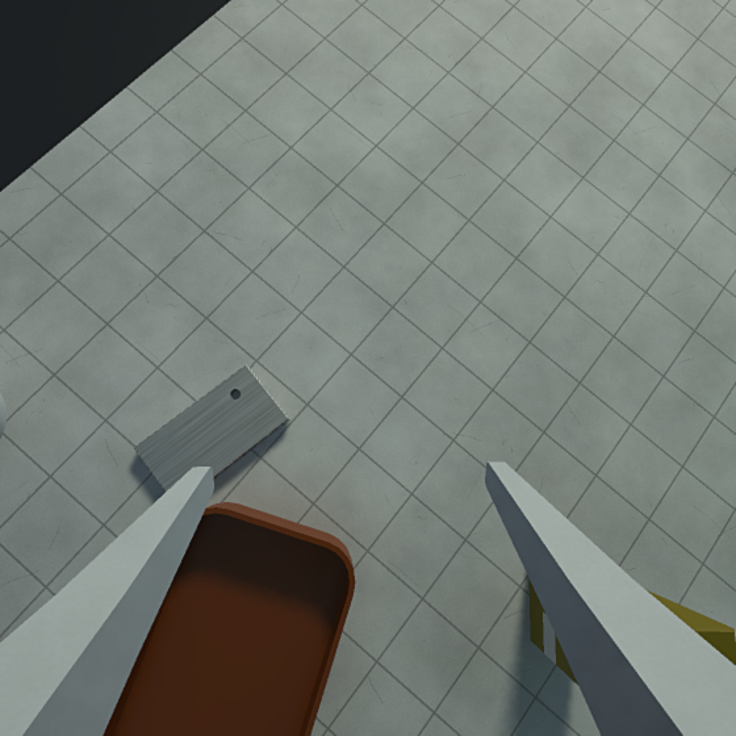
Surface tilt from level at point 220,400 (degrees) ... 0 degrees
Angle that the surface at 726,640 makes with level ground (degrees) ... 0 degrees
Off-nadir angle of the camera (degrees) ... 12 degrees
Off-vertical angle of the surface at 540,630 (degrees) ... 0 degrees
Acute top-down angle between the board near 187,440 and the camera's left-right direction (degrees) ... 39 degrees
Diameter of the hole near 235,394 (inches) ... 0.2 in
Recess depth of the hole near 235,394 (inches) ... 0.2 in
